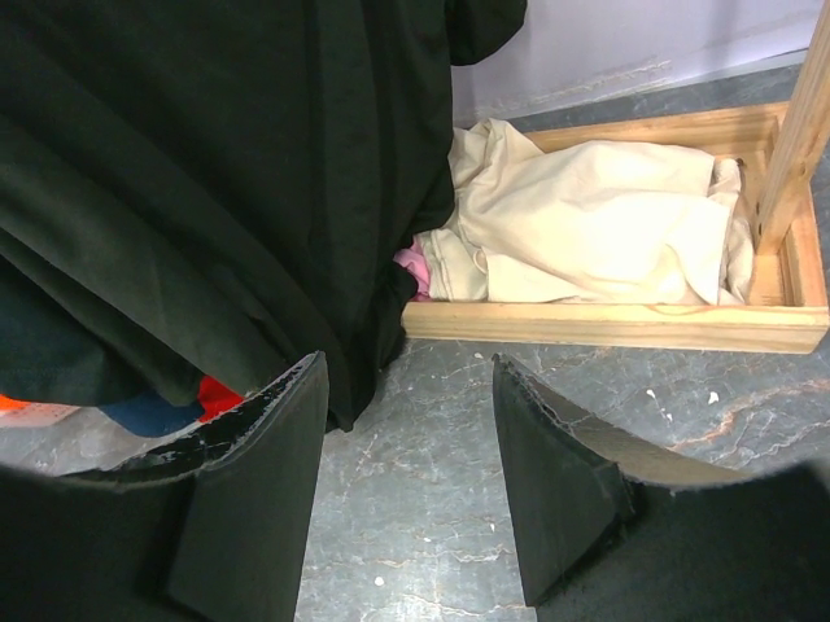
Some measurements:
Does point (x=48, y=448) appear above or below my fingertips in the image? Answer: below
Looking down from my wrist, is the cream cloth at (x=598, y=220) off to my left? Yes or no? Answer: no
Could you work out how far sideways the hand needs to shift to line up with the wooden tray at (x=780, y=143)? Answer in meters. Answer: 0.28 m right
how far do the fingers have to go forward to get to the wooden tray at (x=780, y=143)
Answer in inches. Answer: 10 in
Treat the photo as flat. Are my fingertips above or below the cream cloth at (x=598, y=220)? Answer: below
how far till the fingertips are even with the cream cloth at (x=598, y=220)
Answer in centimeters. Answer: 26 cm
